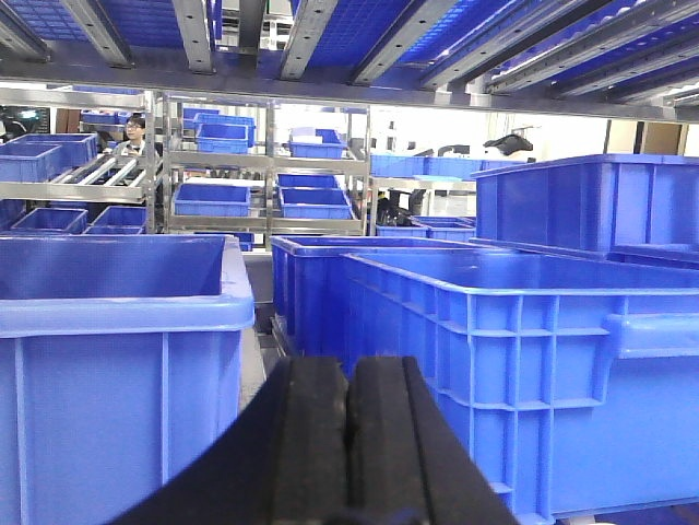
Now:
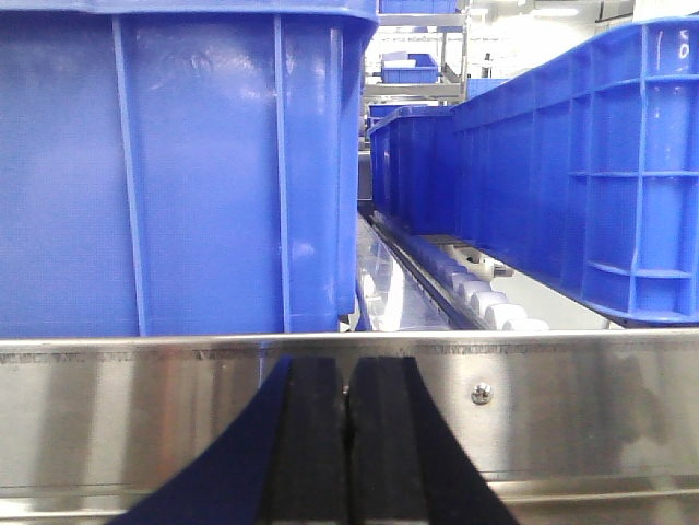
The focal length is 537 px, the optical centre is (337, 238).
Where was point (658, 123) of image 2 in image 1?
[483, 366]
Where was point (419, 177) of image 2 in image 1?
[315, 308]
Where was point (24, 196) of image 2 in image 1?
out of view
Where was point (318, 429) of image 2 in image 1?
on the gripper
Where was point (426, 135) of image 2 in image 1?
[320, 269]
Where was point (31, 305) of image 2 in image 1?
out of view
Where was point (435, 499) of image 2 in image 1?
on the gripper
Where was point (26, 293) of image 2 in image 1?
out of view
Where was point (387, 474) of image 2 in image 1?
on the gripper
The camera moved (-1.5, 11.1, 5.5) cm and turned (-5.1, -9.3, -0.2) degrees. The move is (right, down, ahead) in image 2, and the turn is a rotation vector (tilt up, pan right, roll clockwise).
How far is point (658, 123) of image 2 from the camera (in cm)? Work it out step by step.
Match in image 1: (483, 366)
Lens distortion: small
Without the rotation = (483, 366) rotated by (5.1, 9.3, 0.2) degrees = (578, 323)
Disparity in y = 323 - 123 = 200 px
Pixels from centre = 323 - 238 = 85 px
Depth = (focal length * move down - pixels from centre * move ahead) / disparity = (537 * 11.1 - 85 * 5.5) / 200 = (5960.7 - 467.5) / 200 = 5493.2 / 200 = 27.5 cm
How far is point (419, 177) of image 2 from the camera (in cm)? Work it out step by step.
Match in image 1: (315, 308)
Lens distortion: small
Without the rotation = (315, 308) rotated by (5.1, 9.3, 0.2) degrees = (402, 260)
Disparity in y = 260 - 177 = 83 px
Pixels from centre = 260 - 238 = 22 px
Depth = (focal length * move down - pixels from centre * move ahead) / disparity = (537 * 11.1 - 22 * 5.5) / 83 = (5960.7 - 121) / 83 = 5839.7 / 83 = 70.4 cm
